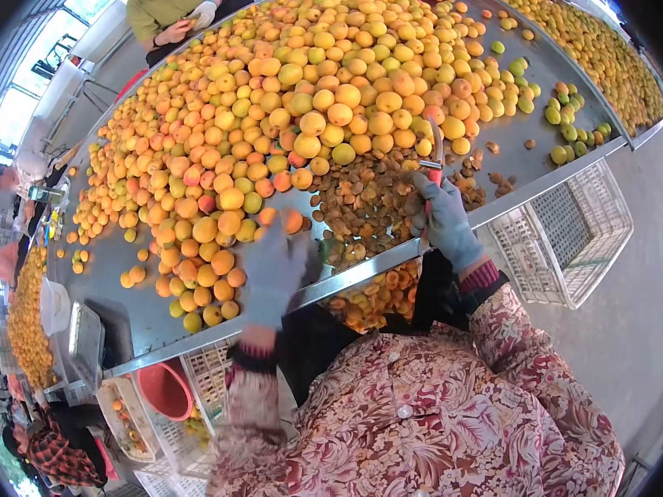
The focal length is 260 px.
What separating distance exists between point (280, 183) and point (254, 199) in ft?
0.192

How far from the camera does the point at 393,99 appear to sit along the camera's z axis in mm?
387

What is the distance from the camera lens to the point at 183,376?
0.589 meters

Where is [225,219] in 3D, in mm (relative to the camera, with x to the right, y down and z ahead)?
(-179, -51, 404)

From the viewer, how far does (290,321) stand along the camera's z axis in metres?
0.430

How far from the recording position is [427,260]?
477mm

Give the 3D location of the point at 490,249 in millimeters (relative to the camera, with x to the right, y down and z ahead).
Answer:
(518, -3, 715)

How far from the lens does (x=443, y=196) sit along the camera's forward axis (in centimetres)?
29.1

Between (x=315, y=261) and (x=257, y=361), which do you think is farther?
(x=315, y=261)

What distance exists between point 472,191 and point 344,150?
237mm

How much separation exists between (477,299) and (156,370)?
0.905 m

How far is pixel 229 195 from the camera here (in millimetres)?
429

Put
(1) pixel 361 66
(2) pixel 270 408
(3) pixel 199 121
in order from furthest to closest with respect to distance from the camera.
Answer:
(3) pixel 199 121 → (1) pixel 361 66 → (2) pixel 270 408

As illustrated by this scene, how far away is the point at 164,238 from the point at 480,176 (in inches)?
24.02

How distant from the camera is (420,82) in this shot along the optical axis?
1.284 ft

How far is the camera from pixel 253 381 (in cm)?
26.8

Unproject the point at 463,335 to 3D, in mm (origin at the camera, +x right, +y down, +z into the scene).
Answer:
(198, 128, 330)

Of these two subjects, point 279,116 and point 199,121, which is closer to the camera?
point 279,116

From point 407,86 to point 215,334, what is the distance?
0.561 meters

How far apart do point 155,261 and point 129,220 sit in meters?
0.146

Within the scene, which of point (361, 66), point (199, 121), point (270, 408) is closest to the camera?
point (270, 408)

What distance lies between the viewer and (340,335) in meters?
0.473

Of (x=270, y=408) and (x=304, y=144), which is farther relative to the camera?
(x=304, y=144)
